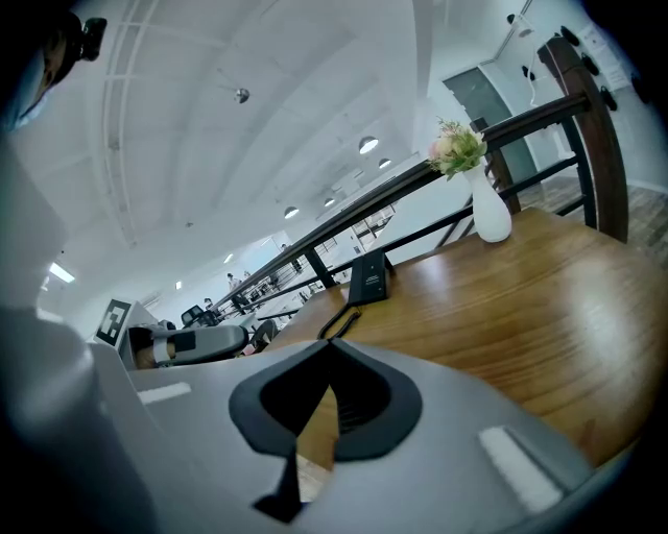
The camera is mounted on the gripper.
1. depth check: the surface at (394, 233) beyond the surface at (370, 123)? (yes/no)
no
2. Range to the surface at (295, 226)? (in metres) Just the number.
6.15
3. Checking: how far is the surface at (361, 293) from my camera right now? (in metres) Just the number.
0.49
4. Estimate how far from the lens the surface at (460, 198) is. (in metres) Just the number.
1.69
